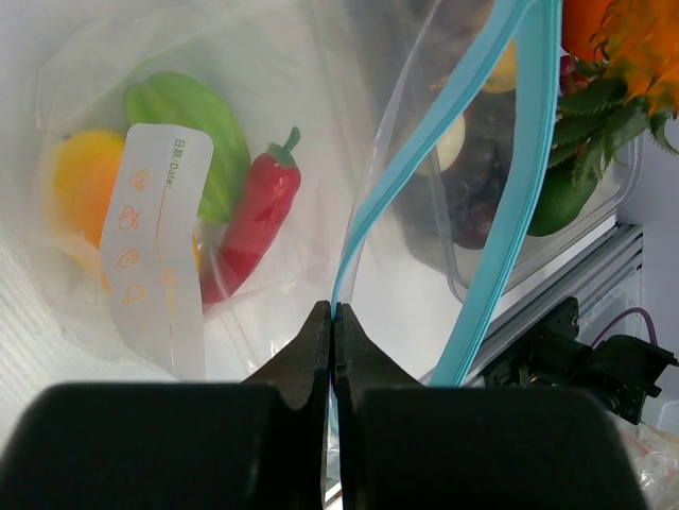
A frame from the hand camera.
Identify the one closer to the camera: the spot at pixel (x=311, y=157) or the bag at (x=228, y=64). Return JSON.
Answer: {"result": "bag at (x=228, y=64)"}
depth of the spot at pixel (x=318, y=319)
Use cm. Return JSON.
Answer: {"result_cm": 12.3}
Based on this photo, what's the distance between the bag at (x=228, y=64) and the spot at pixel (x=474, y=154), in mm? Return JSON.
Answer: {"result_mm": 219}
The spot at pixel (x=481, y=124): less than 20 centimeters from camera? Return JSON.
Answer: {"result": false}
